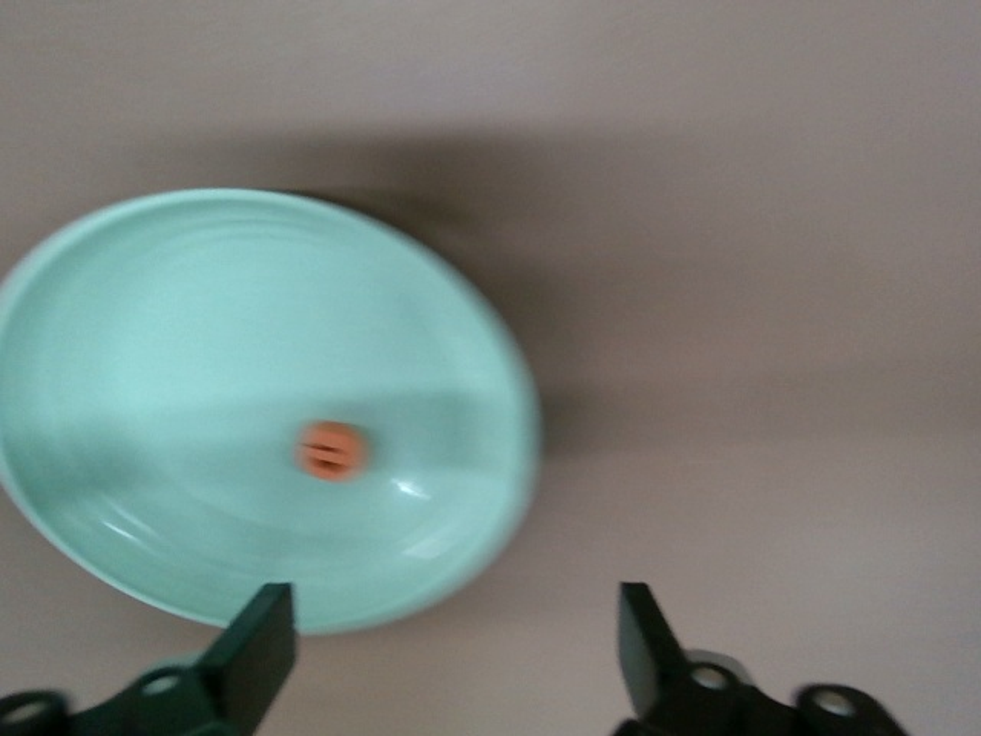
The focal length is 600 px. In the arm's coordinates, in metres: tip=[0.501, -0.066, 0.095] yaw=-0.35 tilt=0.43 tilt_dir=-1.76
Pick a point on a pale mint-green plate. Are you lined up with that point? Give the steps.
Pale mint-green plate: pixel (184, 322)
Going straight down, the gripper lands at: (451, 414)
Error right in the image ≈ -0.097 m
Error up in the image ≈ 0.045 m
Image right, in the arm's axes = (cos(yaw), sin(yaw)) = (cos(-0.35), sin(-0.35)) = (0.939, -0.343)
Image up, in the arm's axes = (-sin(yaw), cos(yaw)) = (0.343, 0.939)
Move = error right * image right + error up * image up = -0.097 * (0.939, -0.343) + 0.045 * (0.343, 0.939) = (-0.076, 0.076) m
New position = tip + move = (0.501, -0.066) + (-0.076, 0.076) = (0.425, 0.010) m
Length of the move = sqrt((-0.076)^2 + 0.076^2) = 0.107 m
Lined up (within 0.02 m)? 0.107 >= 0.02, so no
